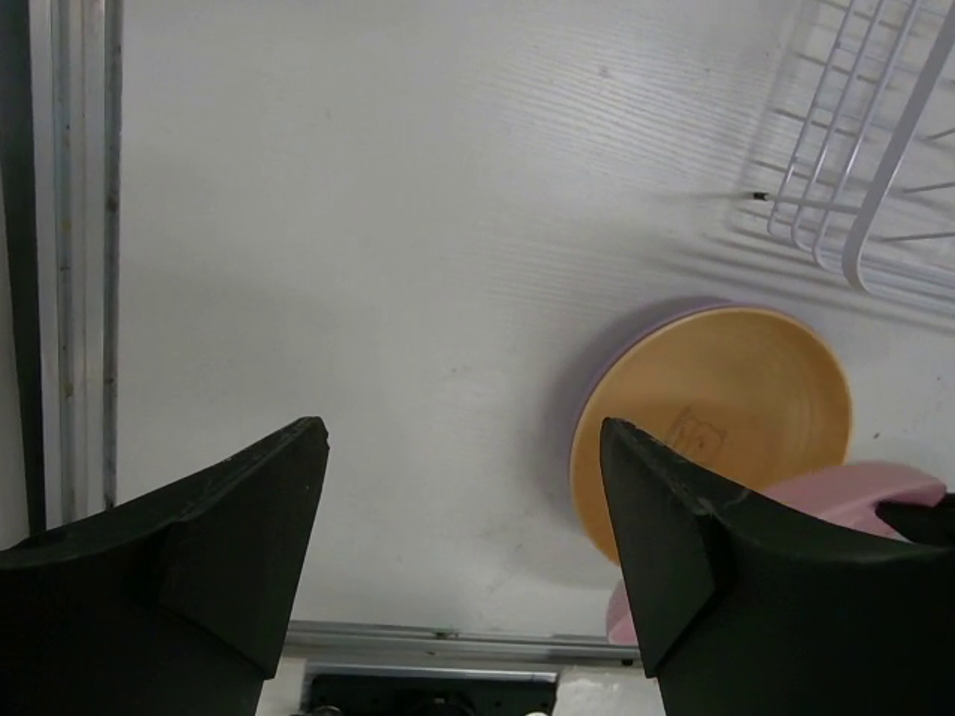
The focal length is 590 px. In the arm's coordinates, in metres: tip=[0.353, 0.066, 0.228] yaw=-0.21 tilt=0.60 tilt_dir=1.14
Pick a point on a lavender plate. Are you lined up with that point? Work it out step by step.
Lavender plate: at (605, 375)
Going straight down, the gripper lands at: (420, 285)
Error right in the picture ≈ 0.110 m
Error up in the picture ≈ -0.054 m
Picture right, in the arm's axes = (cos(yaw), sin(yaw)) = (cos(-0.21), sin(-0.21)) = (0.978, -0.208)
Picture up, in the arm's axes = (-sin(yaw), cos(yaw)) = (0.208, 0.978)
Move = error right · picture right + error up · picture up = 0.110 · (0.978, -0.208) + (-0.054) · (0.208, 0.978) = (0.096, -0.076) m
Goal = tip + move = (0.353, 0.066) + (0.096, -0.076) = (0.449, -0.010) m
Distance to move = √(0.096² + (-0.076)²) = 0.122 m
Lined up (within 0.02 m)? 0.122 ≥ 0.02, so no
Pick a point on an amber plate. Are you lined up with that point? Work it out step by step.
Amber plate: at (716, 425)
Going straight down, the gripper lands at: (420, 285)
Error right in the picture ≈ 0.200 m
Error up in the picture ≈ -0.103 m
Picture right, in the arm's axes = (cos(yaw), sin(yaw)) = (cos(-0.21), sin(-0.21)) = (0.978, -0.208)
Picture up, in the arm's axes = (-sin(yaw), cos(yaw)) = (0.208, 0.978)
Move = error right · picture right + error up · picture up = 0.200 · (0.978, -0.208) + (-0.103) · (0.208, 0.978) = (0.174, -0.142) m
Goal = tip + move = (0.353, 0.066) + (0.174, -0.142) = (0.527, -0.076) m
Distance to move = √(0.174² + (-0.142)²) = 0.225 m
Lined up (within 0.02 m)? 0.225 ≥ 0.02, so no
